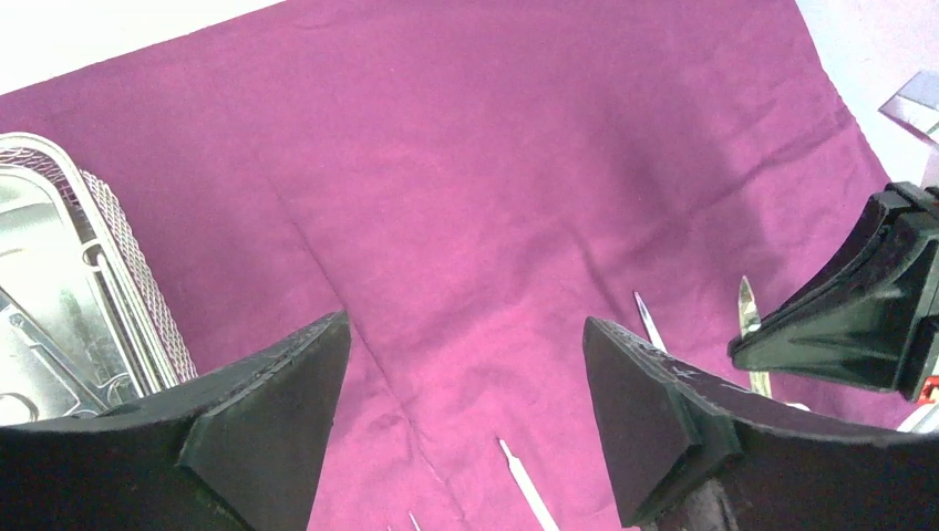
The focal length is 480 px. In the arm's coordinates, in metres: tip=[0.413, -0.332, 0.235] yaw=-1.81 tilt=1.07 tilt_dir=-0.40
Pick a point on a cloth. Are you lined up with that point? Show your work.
Cloth: pixel (444, 166)
Going straight down, the gripper lands at: (388, 343)
Error right in the image ≈ 0.040 m
Error up in the image ≈ 0.141 m
Image right, in the arm's axes = (cos(yaw), sin(yaw)) = (cos(-1.81), sin(-1.81)) = (-0.237, -0.972)
Image up, in the arm's axes = (-sin(yaw), cos(yaw)) = (0.972, -0.237)
Move = error right · image right + error up · image up = 0.040 · (-0.237, -0.972) + 0.141 · (0.972, -0.237) = (0.128, -0.072) m
Target = tip + move = (0.413, -0.332) + (0.128, -0.072) = (0.541, -0.404) m
Length of the move = √(0.128² + (-0.072)²) = 0.147 m
Lined up (within 0.02 m)? 0.147 ≥ 0.02, so no
